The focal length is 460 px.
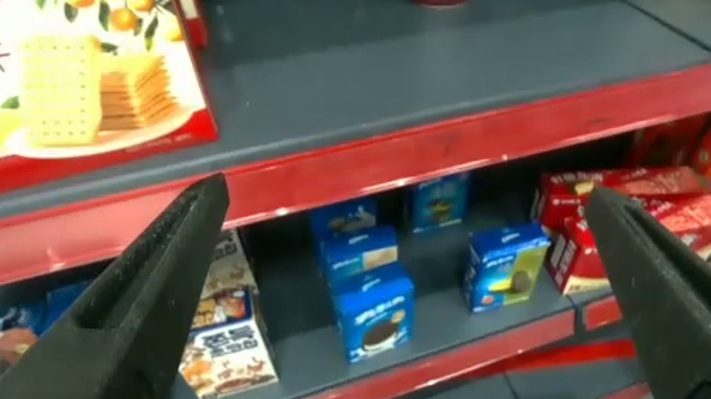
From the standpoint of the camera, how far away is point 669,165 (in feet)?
2.443

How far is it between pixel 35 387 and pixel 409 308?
1.845 feet

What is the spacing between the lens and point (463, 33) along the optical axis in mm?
444

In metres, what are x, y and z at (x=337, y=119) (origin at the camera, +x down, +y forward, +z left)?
(-0.058, 0.349, 0.014)

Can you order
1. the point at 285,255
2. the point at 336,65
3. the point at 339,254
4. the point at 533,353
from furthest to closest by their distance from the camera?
the point at 533,353
the point at 285,255
the point at 339,254
the point at 336,65

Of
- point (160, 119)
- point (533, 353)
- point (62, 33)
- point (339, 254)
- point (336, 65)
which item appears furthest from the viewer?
point (533, 353)

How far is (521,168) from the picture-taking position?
83.1 centimetres

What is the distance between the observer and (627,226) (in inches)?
4.18

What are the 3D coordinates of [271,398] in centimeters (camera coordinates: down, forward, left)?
(26.4, 61.4, 11.2)

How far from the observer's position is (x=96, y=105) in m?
0.287

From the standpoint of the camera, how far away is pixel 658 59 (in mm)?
404

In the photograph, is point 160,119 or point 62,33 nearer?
point 62,33

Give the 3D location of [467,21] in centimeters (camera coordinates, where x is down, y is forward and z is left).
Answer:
(-17.1, 46.0, -10.8)

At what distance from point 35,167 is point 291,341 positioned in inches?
17.59

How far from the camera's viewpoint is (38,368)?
0.237 ft

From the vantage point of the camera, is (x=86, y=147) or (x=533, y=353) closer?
(x=86, y=147)

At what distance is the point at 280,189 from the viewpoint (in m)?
0.327

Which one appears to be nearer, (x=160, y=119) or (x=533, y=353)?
(x=160, y=119)

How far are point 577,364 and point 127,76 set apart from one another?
3.567 feet

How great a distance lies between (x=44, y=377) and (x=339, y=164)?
27.0 centimetres

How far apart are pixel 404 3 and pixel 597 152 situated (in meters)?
0.504

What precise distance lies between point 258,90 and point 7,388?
0.333m

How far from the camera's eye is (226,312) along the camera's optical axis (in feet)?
1.747
